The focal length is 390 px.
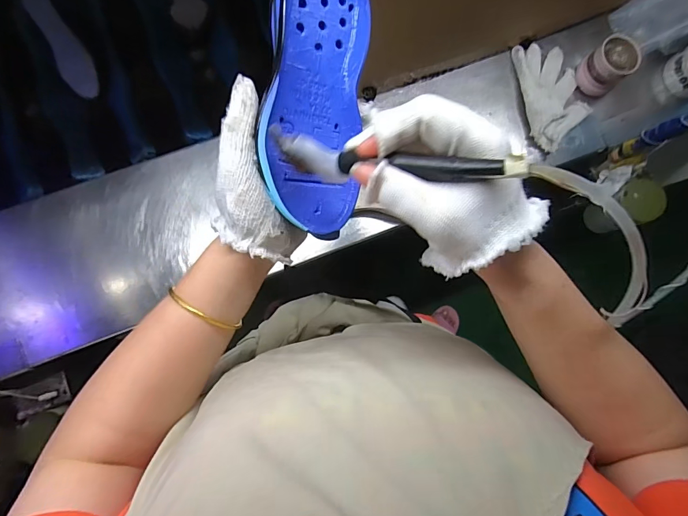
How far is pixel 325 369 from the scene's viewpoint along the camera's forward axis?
0.885 feet

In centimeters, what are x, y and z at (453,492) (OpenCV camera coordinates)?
(5.3, 11.2, 18.1)

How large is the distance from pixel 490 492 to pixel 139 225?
24.04 inches

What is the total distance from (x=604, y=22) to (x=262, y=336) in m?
0.738

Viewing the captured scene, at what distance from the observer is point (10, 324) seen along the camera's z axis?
24.38 inches

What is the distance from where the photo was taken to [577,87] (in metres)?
0.636

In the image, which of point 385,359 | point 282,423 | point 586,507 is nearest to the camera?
point 586,507

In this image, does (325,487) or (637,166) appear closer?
(325,487)

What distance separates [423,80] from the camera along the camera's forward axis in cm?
63.7

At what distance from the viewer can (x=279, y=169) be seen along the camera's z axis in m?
0.286

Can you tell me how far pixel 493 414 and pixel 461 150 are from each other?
0.498 feet

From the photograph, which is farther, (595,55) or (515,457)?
(595,55)

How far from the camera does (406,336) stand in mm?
314

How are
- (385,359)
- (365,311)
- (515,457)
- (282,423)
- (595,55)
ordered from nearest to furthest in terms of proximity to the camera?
(515,457)
(282,423)
(385,359)
(365,311)
(595,55)

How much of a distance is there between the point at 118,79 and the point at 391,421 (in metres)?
0.754

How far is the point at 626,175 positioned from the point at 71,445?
0.839 m

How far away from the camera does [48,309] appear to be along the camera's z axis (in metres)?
0.623

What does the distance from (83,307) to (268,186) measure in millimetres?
495

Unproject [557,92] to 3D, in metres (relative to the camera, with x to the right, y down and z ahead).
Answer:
(0.361, -0.279, 0.626)

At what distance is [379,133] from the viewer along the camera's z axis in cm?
21.4

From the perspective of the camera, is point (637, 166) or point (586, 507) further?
point (637, 166)

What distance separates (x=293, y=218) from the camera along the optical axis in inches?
11.44

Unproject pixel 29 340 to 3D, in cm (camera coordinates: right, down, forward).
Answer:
(-47.3, 12.4, 61.9)
